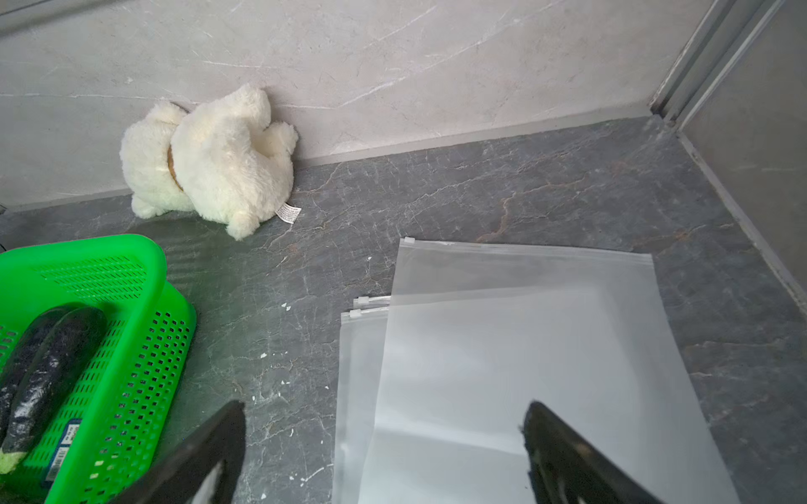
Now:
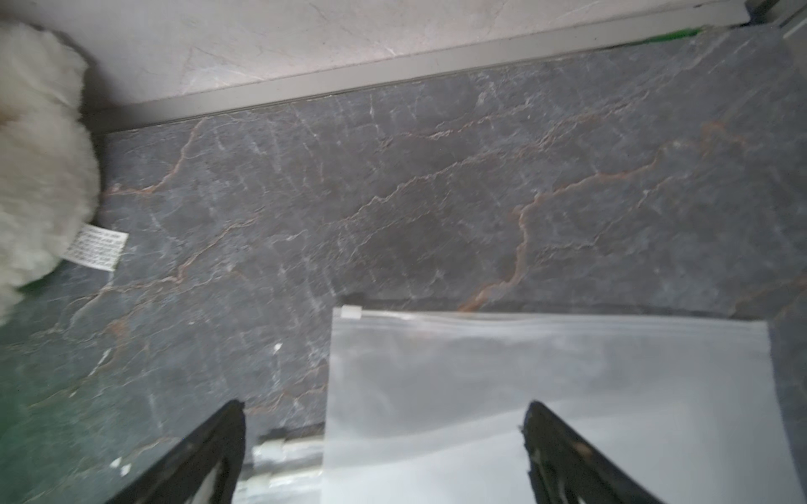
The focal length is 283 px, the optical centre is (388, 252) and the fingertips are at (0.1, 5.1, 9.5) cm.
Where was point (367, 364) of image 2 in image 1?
[416, 262]
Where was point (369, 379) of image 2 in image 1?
[416, 268]
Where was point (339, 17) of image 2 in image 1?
[413, 118]
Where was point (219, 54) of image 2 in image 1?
[354, 135]
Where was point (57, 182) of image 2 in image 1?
[283, 180]
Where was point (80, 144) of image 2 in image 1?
[290, 168]
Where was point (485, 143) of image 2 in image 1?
[486, 170]
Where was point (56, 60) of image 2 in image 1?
[291, 135]
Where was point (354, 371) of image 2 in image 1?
[408, 267]
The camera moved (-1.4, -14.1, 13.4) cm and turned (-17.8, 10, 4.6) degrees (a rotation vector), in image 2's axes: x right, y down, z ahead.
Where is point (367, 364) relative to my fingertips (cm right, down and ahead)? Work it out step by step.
Same point in image 1: (416, 262)
Lens distortion: small
With the camera's turn undone = (416, 262) rotated by (17.8, -10, -4.6) degrees = (363, 172)
Shift in y = 172 − 364 = -192 px
Pixels from centre = 172 − 252 = -80 px
Depth = (focal length × move down − pixels from centre × move ahead) ÷ shift = (283 × (-14.1) − (-80) × 13.4) ÷ (-192) = (-3990.3 − (-1072)) ÷ (-192) = -2918.3 ÷ (-192) = 15.2 cm
Right of the camera ≈ -1.1 cm
Down from the camera ≈ 5.6 cm
Offset = (right, down, depth) − fingertips = (-1.1, 5.6, 15.2) − (0.1, 5.1, 9.5) = (-1.2, 0.5, 5.7) cm
Between the fingers? no
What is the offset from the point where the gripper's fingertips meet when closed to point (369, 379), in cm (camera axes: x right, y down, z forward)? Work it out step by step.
Same point in image 1: (416, 268)
Lens distortion: small
With the camera's turn undone = (416, 268) rotated by (17.8, -10, -4.6) degrees = (364, 178)
Shift in y = 178 − 379 = -201 px
Pixels from centre = 178 − 252 = -74 px
Depth = (focal length × move down − pixels from centre × move ahead) ÷ shift = (283 × (-14.1) − (-74) × 13.4) ÷ (-201) = (-3990.3 − (-991.6)) ÷ (-201) = -2998.7 ÷ (-201) = 14.9 cm
Right of the camera ≈ -1.0 cm
Down from the camera ≈ 6.3 cm
Offset = (right, down, depth) − fingertips = (-1.0, 6.3, 14.9) − (0.1, 5.1, 9.5) = (-1.1, 1.2, 5.4) cm
Between the fingers? no
